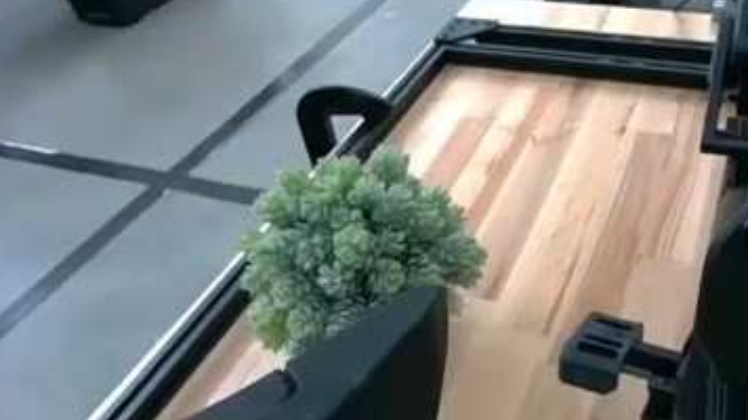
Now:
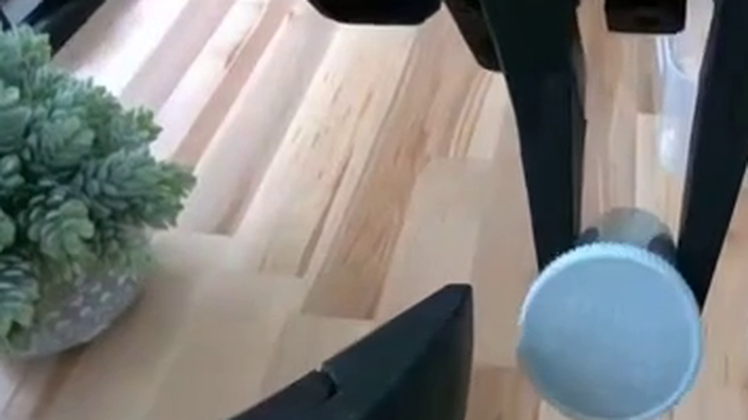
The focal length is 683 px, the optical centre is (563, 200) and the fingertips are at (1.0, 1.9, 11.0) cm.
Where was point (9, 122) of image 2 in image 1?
[404, 210]
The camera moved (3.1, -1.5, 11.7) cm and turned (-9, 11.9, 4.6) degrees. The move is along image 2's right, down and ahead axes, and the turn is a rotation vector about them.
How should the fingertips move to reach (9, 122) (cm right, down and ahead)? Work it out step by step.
Match in image 1: (404, 210)
Lens distortion: small
Without the rotation = (404, 210) rotated by (9, -11.9, -4.6) degrees = (239, 118)
Disparity in x = 239 - 9 = 230 px
Pixels from centre = 239 - 563 = -324 px
Depth = (focal length · move right - pixels from centre · move ahead) / disparity = (683 · 3.1 - (-324) · 11.7) / 230 = (2117.3 - (-3790.8)) / 230 = 5908.1 / 230 = 25.7 cm
Right of the camera ≈ -21.1 cm
Down from the camera ≈ -3.0 cm
Offset = (right, down, depth) - fingertips = (-21.1, -3.0, 25.7) - (1.0, 1.9, 11.0) = (-22.1, -4.9, 14.7) cm
Would the fingertips close on that exact spot? no
